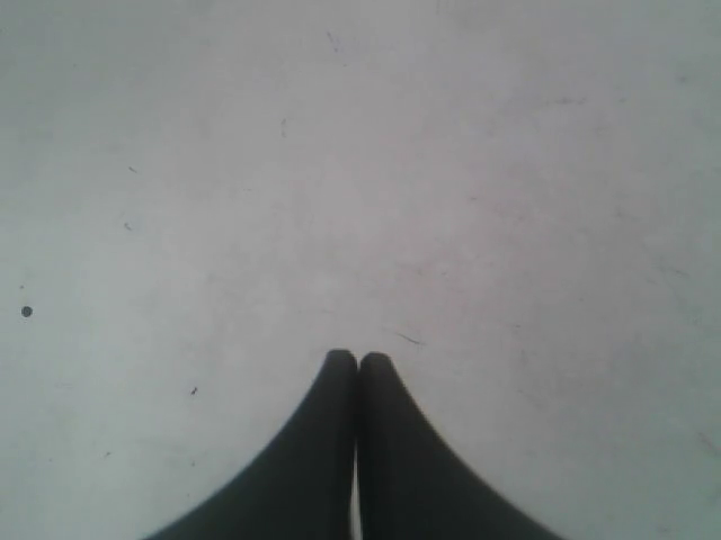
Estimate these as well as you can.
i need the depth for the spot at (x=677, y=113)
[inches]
Roughly 7.3 in.

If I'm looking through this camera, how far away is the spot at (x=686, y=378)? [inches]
Roughly 6.9 in.

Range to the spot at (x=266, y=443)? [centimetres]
19.3 cm.

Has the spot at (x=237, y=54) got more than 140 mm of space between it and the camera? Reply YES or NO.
YES.

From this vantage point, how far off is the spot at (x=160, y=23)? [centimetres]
22.2 cm or so.

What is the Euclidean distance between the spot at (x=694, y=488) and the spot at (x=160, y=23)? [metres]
Approximately 0.249 m.

